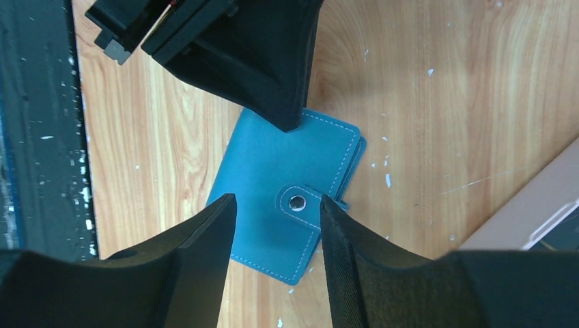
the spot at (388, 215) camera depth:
18.9 cm
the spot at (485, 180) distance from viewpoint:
17.8 cm
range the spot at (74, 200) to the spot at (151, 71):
11.5 cm
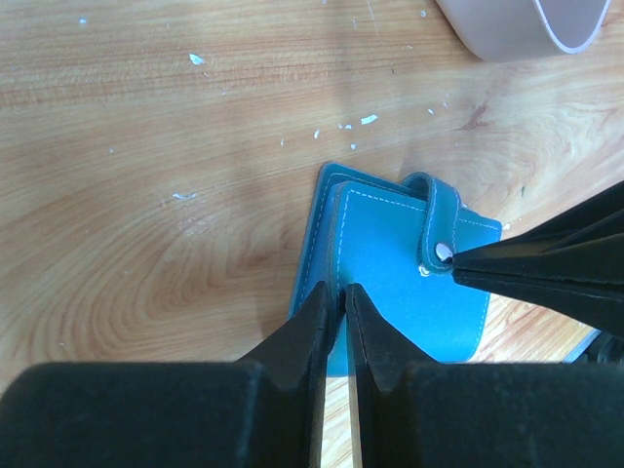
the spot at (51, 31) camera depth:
10.5 cm
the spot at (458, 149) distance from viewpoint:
20.3 cm
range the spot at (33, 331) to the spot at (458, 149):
18.2 cm
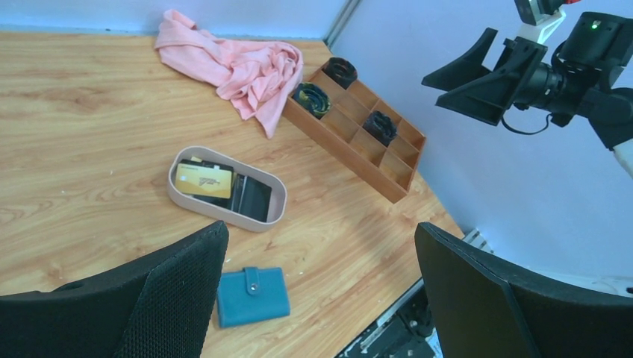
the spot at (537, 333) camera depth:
6.3 cm
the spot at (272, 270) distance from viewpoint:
50.8 cm
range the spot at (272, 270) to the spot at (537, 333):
47.4 cm
